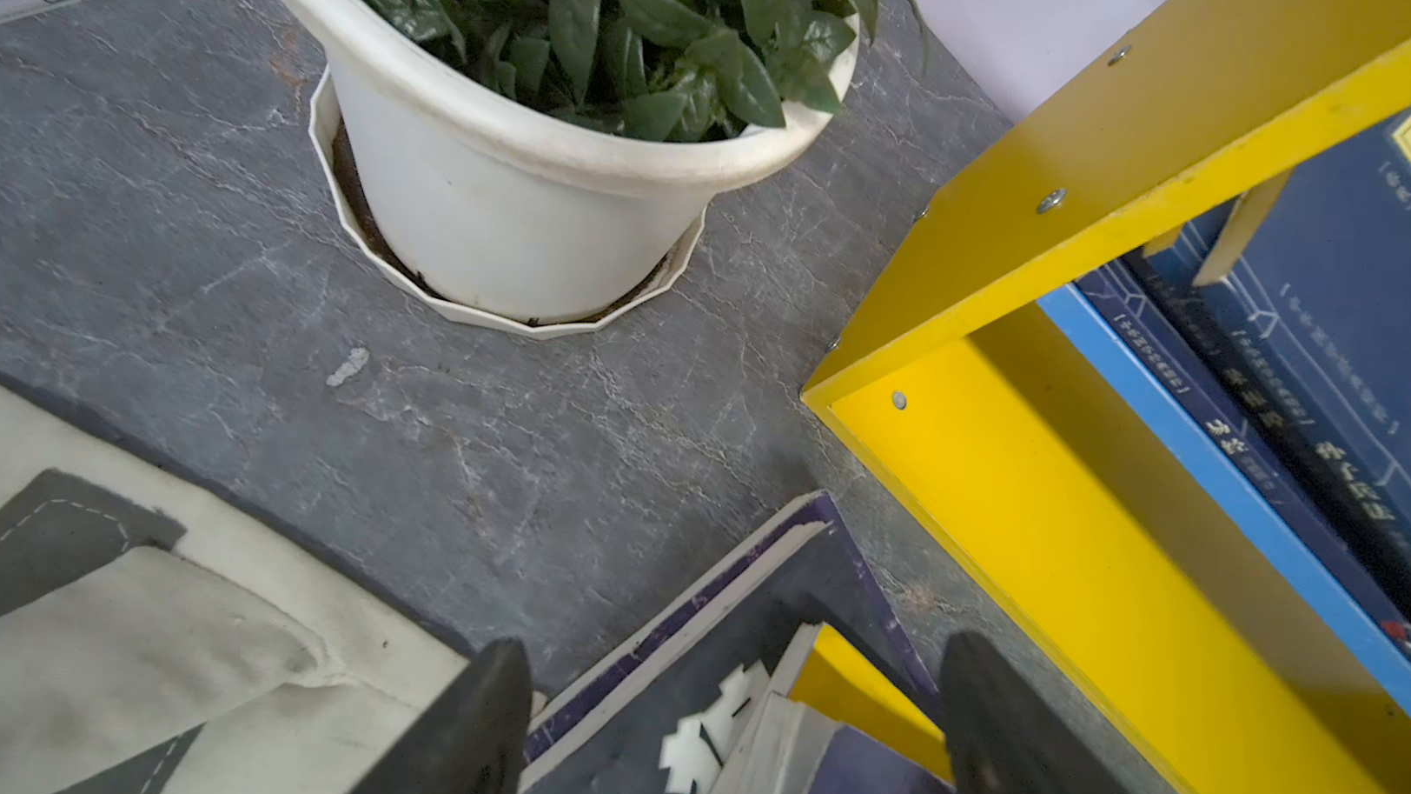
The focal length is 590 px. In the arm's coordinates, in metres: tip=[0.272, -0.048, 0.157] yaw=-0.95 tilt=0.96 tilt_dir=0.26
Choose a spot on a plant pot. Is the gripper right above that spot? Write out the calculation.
Plant pot: pixel (511, 213)
Where the gripper would land: (534, 645)
Offset right in the image ≈ -0.037 m
Offset up in the image ≈ 0.108 m
Image right, in the arm's axes = (cos(yaw), sin(yaw)) = (cos(-0.95), sin(-0.95)) = (0.582, -0.813)
Image up, in the arm's axes = (-sin(yaw), cos(yaw)) = (0.813, 0.582)
Move = offset right * image right + offset up * image up = -0.037 * (0.582, -0.813) + 0.108 * (0.813, 0.582) = (0.066, 0.093) m
New position = tip + move = (0.272, -0.048) + (0.066, 0.093) = (0.338, 0.045) m
Distance to move = sqrt(0.066^2 + 0.093^2) = 0.114 m
Lined up (within 0.02 m)? 0.114 >= 0.02, so no
